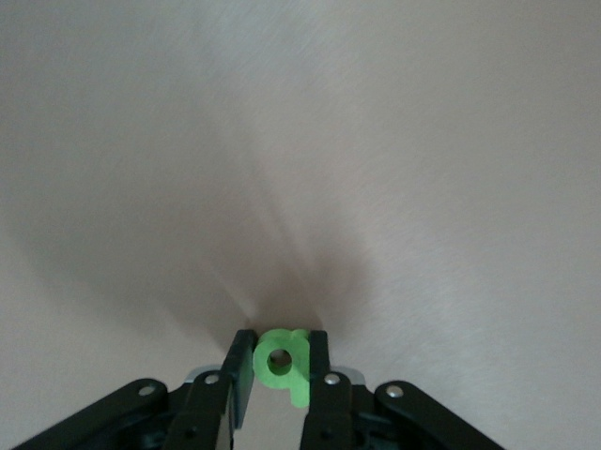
A string stretched from the surface at <209, 329> to the surface at <132, 224> would measure 5.5 centimeters.
From the viewpoint of this photo, the surface at <239, 403> is 12.8 centimeters away.
The picture puts the surface at <205, 276> at a depth of 15.5 centimeters.
The range from the camera to the surface at <273, 414> is 16.5 centimeters.
